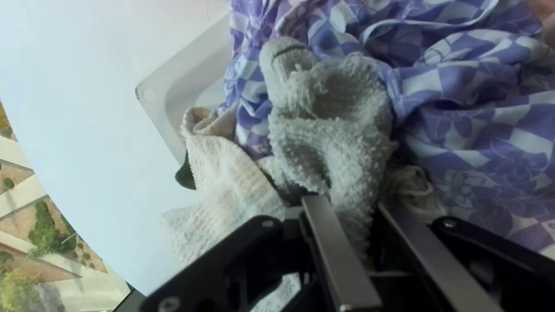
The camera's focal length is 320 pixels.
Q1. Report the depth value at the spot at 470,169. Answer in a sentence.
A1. Measured from the camera, the spot at 470,169 is 12.6 centimetres away.

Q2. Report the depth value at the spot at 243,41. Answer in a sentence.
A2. Measured from the camera, the spot at 243,41 is 23.5 centimetres away.

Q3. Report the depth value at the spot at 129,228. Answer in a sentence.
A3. Measured from the camera, the spot at 129,228 is 60.7 centimetres away.

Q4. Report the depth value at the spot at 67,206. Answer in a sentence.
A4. Measured from the camera, the spot at 67,206 is 63.8 centimetres away.

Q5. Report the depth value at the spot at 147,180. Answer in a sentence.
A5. Measured from the camera, the spot at 147,180 is 53.8 centimetres away.

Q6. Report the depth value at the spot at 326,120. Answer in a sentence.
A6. Measured from the camera, the spot at 326,120 is 13.6 centimetres away.

